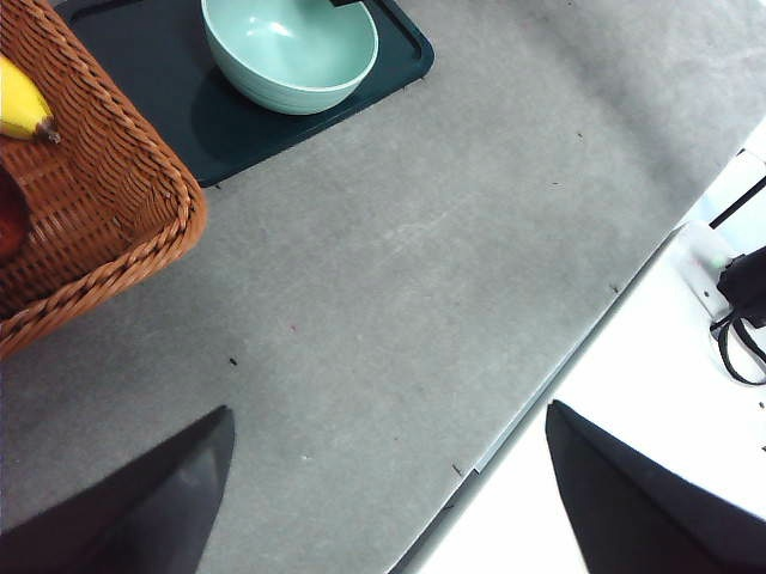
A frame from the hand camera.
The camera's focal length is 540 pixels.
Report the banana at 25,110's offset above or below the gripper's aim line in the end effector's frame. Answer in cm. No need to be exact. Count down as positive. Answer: -6
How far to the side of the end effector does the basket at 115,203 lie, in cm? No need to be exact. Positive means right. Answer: -16
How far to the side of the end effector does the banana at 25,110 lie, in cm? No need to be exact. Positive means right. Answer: -20
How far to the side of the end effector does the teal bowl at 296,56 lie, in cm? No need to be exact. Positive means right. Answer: -8
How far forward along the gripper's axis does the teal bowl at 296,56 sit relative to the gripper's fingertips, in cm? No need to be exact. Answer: 37
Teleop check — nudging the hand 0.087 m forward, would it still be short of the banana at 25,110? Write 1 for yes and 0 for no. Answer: 1
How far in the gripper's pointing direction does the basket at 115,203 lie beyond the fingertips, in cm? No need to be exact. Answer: 21
